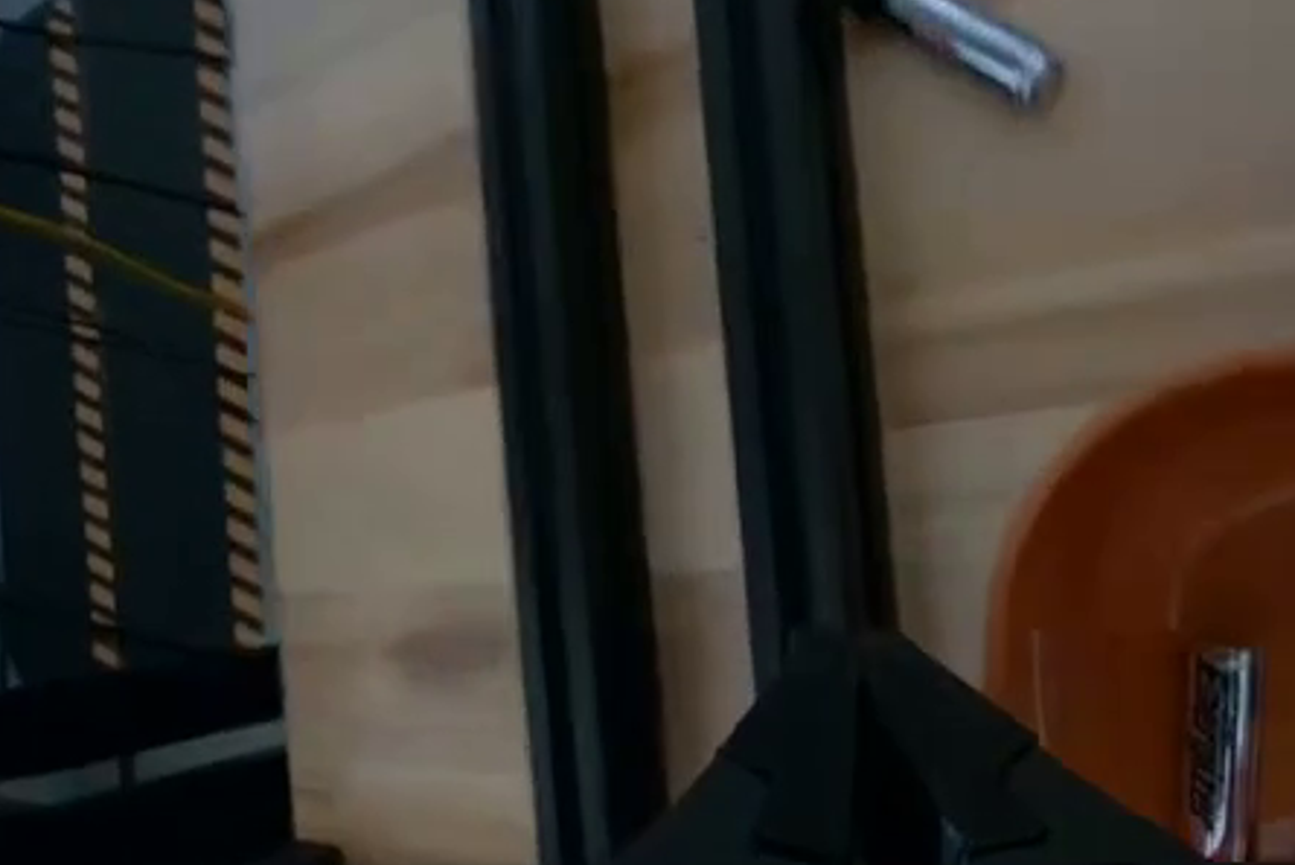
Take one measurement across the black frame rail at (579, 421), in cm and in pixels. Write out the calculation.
Real size ≈ 2.6 cm
Edge pixels: (504, 428), (632, 417)
Size in pixels = sqrt((632 - 504)^2 + (428 - 417)^2) = 128 px
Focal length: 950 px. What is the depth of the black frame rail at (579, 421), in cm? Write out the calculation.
Depth = focal length * real size / size in pixels = 950 * 2.6 / 128 = 19.3 cm
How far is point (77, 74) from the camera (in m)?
2.09
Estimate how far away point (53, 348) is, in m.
2.12
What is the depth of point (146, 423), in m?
1.93
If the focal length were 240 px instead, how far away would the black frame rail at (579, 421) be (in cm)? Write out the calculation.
Depth = focal length * real size / size in pixels = 240 * 2.6 / 128 = 4.9 cm
